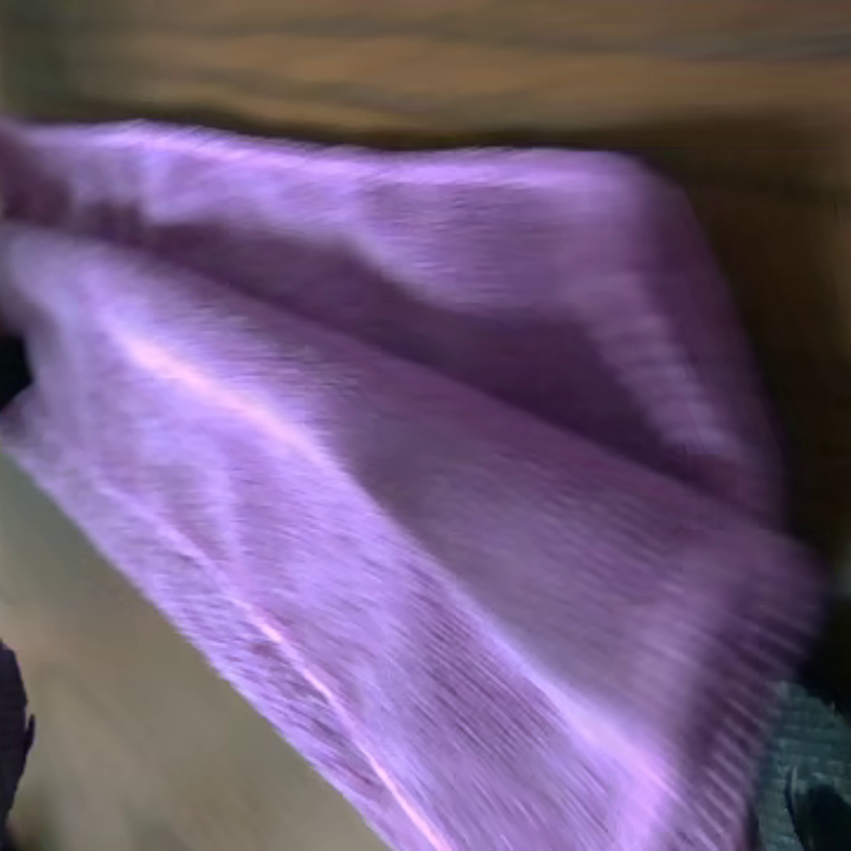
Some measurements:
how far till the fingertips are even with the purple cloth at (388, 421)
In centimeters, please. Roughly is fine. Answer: 4
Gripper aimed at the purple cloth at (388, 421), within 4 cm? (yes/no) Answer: yes
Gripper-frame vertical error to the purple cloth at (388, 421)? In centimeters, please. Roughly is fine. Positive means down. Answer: -2
